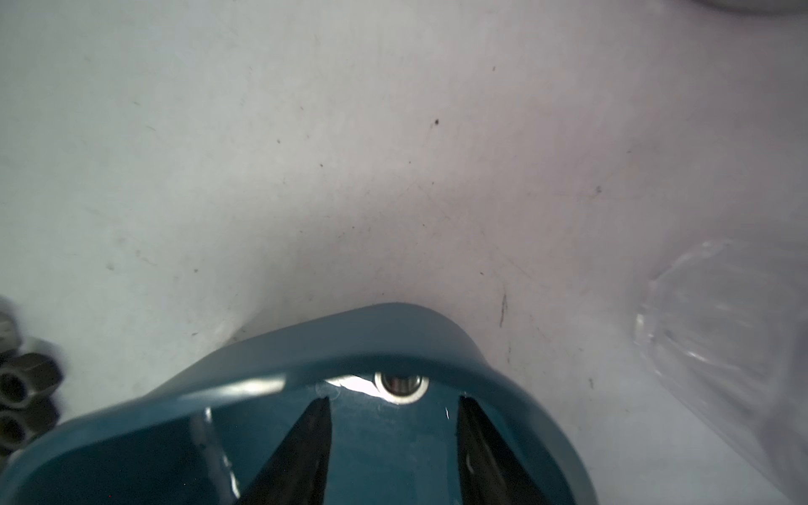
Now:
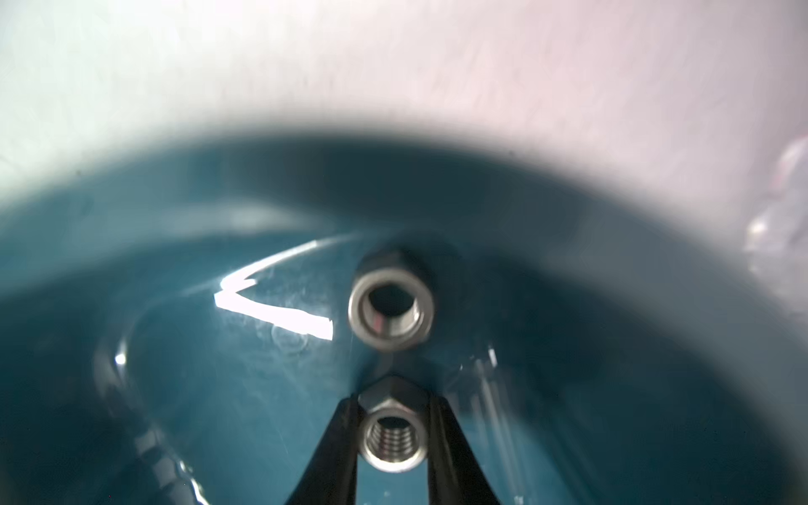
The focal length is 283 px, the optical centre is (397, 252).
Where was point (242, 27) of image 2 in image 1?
[319, 193]
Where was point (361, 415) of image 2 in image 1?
on the gripper
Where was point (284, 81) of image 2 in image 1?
[342, 224]
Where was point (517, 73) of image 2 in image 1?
[483, 227]
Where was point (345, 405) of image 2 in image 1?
on the gripper
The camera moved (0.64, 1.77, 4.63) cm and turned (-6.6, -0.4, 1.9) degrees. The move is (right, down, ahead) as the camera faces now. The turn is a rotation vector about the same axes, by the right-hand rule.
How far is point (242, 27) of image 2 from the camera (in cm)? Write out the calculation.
Same point in image 1: (319, 193)
Lens distortion: small, but non-square pixels can throw off triangulation
Depth by eye ≈ 7.3 cm
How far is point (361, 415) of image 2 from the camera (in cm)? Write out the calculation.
Same point in image 1: it moves with the camera, so can't triangulate
Depth by eye ≈ 8.7 cm
